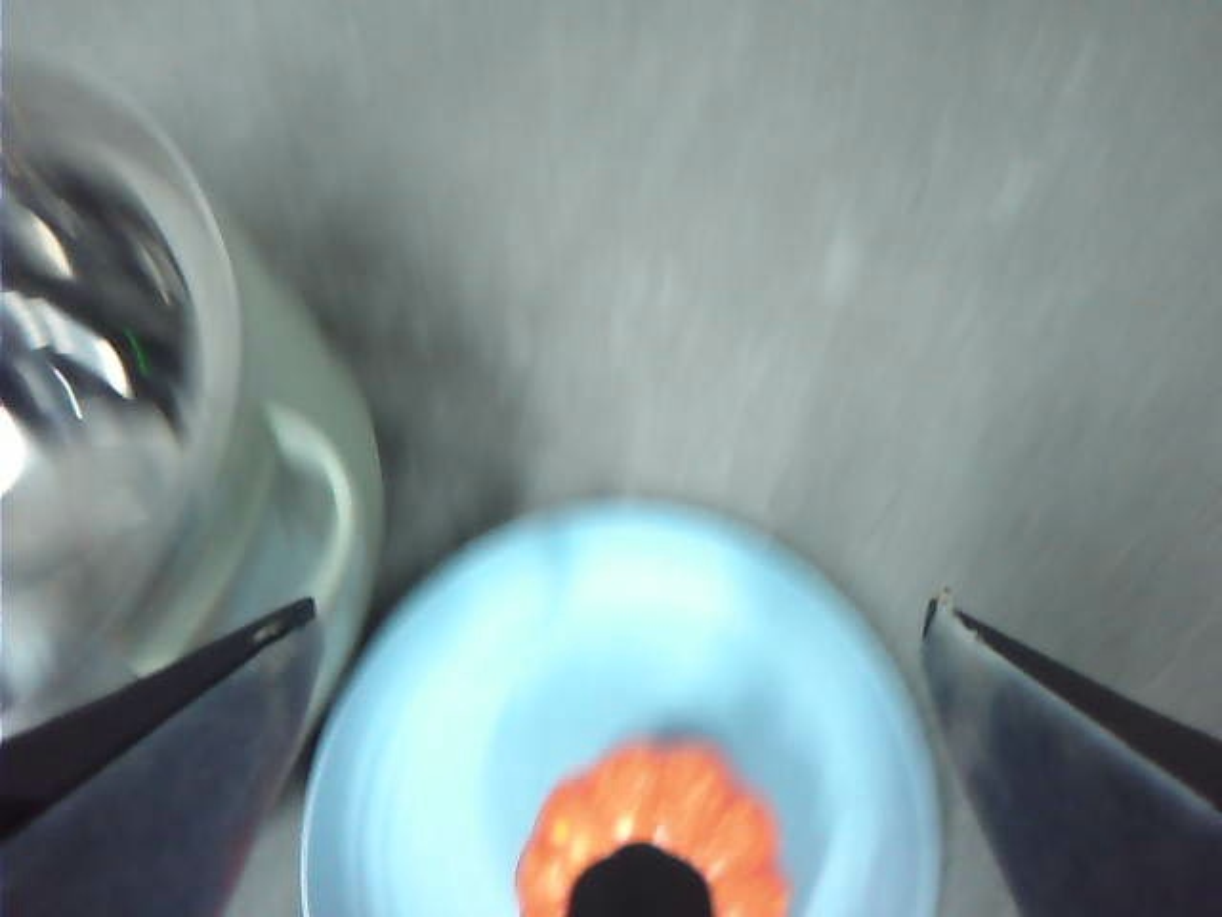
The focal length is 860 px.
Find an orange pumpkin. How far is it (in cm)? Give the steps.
Position in the image: (673, 797)
Opposite edges: (535, 830), (776, 830)
Apparent size = 776 − 535 = 241 px
True size ≈ 6.8 cm
Depth = focal length × true size / apparent size = 860 × 6.8 / 241 = 24.3 cm
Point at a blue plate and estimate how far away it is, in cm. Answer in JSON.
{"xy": [587, 629], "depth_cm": 32.2}
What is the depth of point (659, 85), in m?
0.44
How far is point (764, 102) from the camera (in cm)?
43.3
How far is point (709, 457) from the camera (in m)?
0.35
